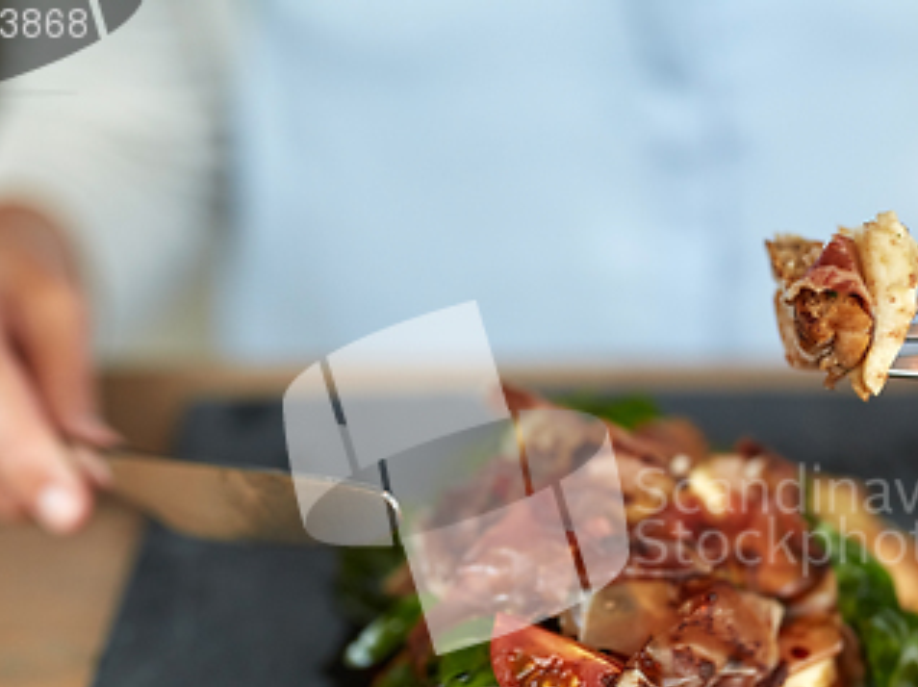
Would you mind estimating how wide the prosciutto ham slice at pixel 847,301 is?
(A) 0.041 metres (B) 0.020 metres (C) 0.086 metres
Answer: (A) 0.041 metres
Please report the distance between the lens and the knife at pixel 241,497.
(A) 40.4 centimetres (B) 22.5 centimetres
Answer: (A) 40.4 centimetres
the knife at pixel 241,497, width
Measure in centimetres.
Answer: 2.2 centimetres.
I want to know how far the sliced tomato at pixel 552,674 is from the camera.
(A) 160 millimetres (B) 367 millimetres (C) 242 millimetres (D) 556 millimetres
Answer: (B) 367 millimetres
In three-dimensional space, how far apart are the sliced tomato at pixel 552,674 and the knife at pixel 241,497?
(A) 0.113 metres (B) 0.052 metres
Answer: (A) 0.113 metres
